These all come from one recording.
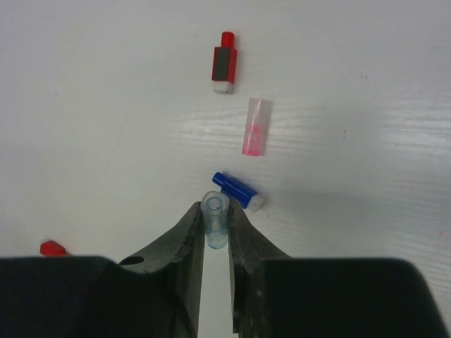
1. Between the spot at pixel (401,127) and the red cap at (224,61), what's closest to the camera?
The spot at pixel (401,127)
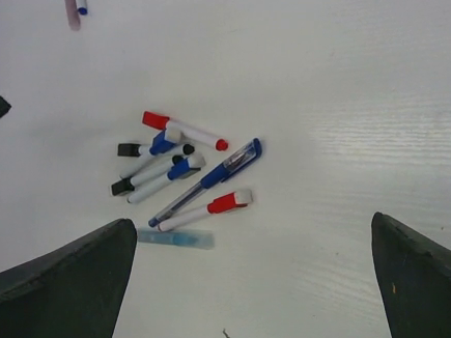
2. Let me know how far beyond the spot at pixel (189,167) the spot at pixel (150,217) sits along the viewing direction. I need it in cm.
5.4 cm
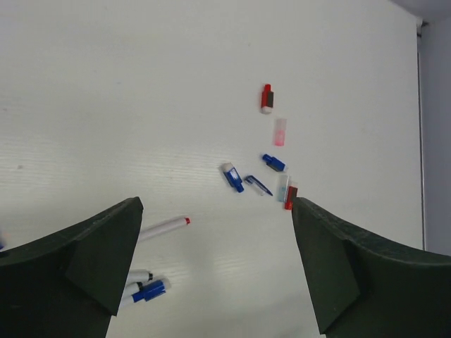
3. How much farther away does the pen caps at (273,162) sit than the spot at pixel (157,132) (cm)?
6.7 cm
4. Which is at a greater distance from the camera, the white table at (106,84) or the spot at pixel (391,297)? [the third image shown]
The white table at (106,84)
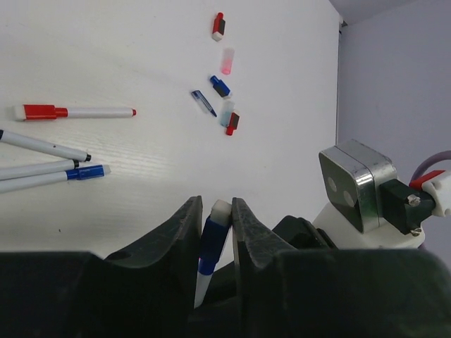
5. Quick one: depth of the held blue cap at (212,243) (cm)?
13.8 cm
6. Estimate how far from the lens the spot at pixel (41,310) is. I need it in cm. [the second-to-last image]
7.1 cm
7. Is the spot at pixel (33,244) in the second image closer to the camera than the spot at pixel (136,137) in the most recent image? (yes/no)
No
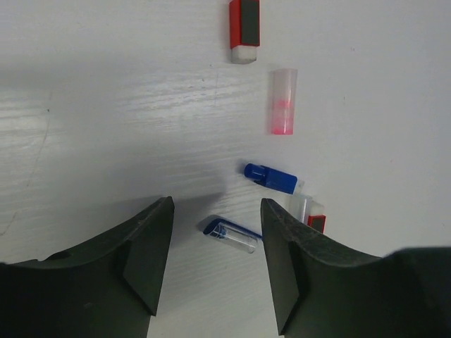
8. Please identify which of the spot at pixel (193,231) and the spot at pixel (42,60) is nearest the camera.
The spot at pixel (42,60)
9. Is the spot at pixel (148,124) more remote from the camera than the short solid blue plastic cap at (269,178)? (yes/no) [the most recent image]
No
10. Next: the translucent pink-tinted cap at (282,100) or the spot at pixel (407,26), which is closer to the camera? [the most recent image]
The translucent pink-tinted cap at (282,100)
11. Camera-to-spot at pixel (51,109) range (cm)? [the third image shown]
26.0 cm
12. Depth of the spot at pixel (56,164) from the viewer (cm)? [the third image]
26.0 cm
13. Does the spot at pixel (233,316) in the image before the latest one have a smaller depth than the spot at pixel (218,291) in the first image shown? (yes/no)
Yes
